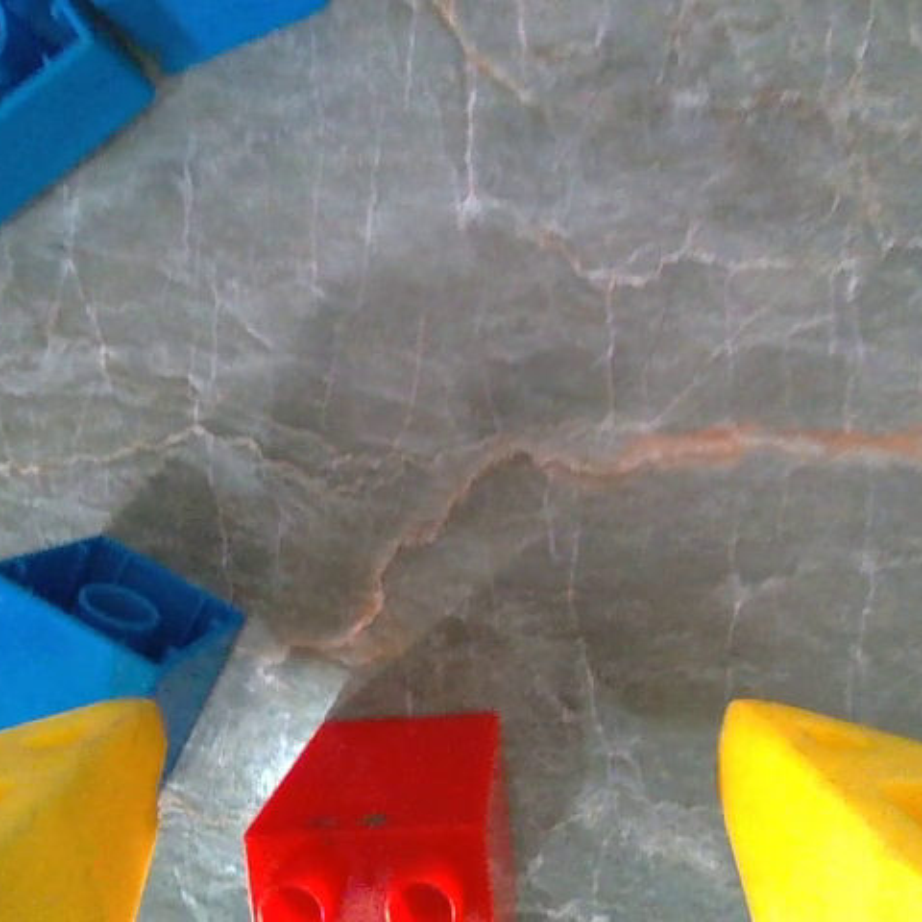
How far in front of the tool tip does the blue lego at x=70, y=644 sit along the gripper's pointing direction, ignoring sideways offset, in millimetres? Answer in a sentence. -> The blue lego at x=70, y=644 lies ahead of the gripper tips, along the gripper axis, by 15 millimeters.
Which way and how far, on each of its three axes, should the hand travel to reach the red lego at x=379, y=817, in millimetres? Answer in a sentence. -> Getting the fingertips onto the red lego at x=379, y=817 requires moving 8 millimeters to the left, 13 millimeters down and 1 millimeter back.
Give the horizontal offset in the image from the fingertips to the blue lego at x=70, y=644. (in millimetres) Answer in a sentence. -> The side offset from the fingertips to the blue lego at x=70, y=644 works out to 53 millimeters to the left.
In the end effector frame, what up/down move lines me up with the blue lego at x=70, y=644, in millimetres? Answer in a sentence. -> The up/down move of the end effector in its own frame that lines it up with the blue lego at x=70, y=644 is 2 millimeters up.
